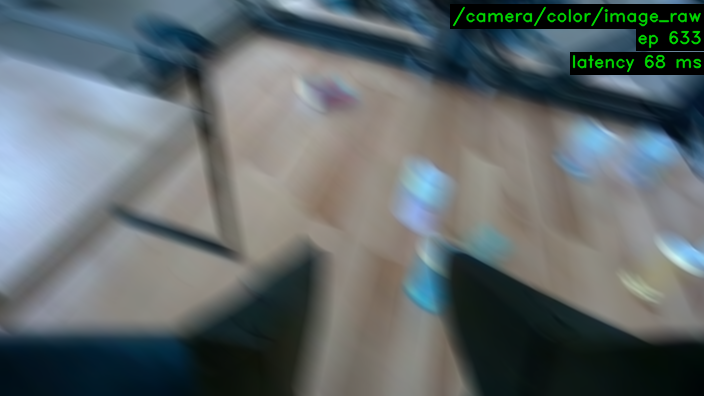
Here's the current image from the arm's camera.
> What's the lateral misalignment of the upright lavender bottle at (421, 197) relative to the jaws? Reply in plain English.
To be in line with the upright lavender bottle at (421, 197), the fingertips should slide 2.0 in to the right.
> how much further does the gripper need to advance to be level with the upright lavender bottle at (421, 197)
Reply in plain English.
The remaining forward travel before the fingers are even with the upright lavender bottle at (421, 197) is 8.4 in.
